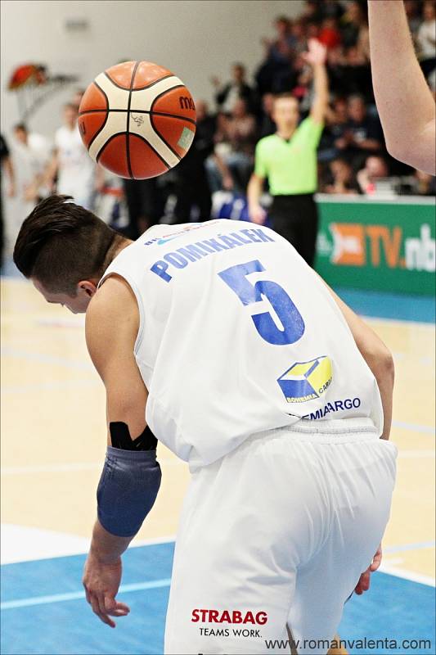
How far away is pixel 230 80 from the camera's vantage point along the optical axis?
2269 cm

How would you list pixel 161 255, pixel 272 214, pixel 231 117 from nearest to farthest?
pixel 161 255, pixel 272 214, pixel 231 117

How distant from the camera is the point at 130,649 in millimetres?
3844

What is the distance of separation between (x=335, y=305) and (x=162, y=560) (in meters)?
2.57

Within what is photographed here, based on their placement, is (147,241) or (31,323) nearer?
(147,241)

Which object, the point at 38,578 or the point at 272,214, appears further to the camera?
the point at 272,214

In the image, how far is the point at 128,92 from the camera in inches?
149

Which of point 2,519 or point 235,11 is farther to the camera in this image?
point 235,11

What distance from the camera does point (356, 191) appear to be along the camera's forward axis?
590 inches

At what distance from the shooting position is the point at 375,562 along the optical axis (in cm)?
272

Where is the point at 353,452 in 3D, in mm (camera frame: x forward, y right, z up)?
(2258, 286, -263)

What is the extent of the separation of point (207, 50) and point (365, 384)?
69.2ft

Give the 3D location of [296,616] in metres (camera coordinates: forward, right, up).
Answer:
(2.24, 0.16, -0.60)

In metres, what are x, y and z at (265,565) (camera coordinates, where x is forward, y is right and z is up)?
(2.12, 0.09, -0.47)

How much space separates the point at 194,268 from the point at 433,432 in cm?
480

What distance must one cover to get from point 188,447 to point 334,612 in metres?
0.47

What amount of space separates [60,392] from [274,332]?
20.0 feet

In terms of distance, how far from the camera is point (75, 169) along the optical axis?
14969 millimetres

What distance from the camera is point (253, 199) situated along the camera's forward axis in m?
11.1

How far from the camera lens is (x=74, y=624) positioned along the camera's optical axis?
4.09 meters

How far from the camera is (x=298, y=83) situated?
18.9 metres

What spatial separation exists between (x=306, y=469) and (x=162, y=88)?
76.8 inches

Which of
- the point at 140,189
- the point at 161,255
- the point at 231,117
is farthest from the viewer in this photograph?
the point at 231,117
